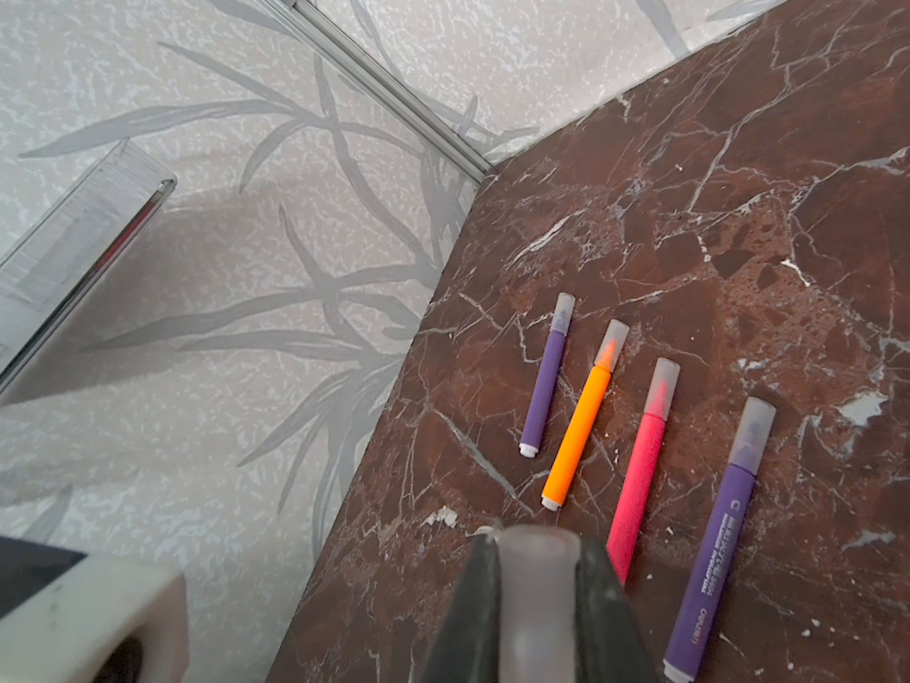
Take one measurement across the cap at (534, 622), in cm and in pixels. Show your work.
Physical size ~ 1.0 cm
Edge pixels: (500, 622), (574, 622)
Size in pixels = 574 - 500 = 74 px
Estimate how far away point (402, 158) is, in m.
0.801
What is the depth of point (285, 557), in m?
0.616
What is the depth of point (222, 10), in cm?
66.8
